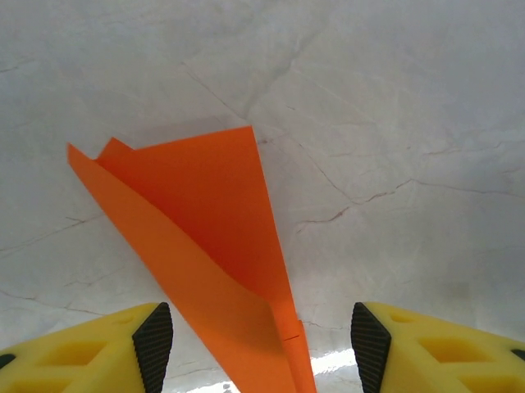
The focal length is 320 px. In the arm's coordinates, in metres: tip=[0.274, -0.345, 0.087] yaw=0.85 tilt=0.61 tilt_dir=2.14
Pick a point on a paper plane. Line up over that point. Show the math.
Paper plane: at (210, 246)
Going straight down, the gripper lands at: (236, 288)
Offset right in the image ≈ -0.012 m
Offset up in the image ≈ 0.019 m
Image right, in the arm's axes = (cos(yaw), sin(yaw)) = (cos(0.85), sin(0.85)) = (0.660, 0.751)
Image up, in the arm's axes = (-sin(yaw), cos(yaw)) = (-0.751, 0.660)
Move = offset right * image right + offset up * image up = -0.012 * (0.660, 0.751) + 0.019 * (-0.751, 0.660) = (-0.022, 0.004) m
Goal = tip + move = (0.274, -0.345) + (-0.022, 0.004) = (0.252, -0.341) m
Length of the move = sqrt((-0.022)^2 + 0.004^2) = 0.022 m
Lined up already (within 0.02 m)? 0.022 >= 0.02, so no
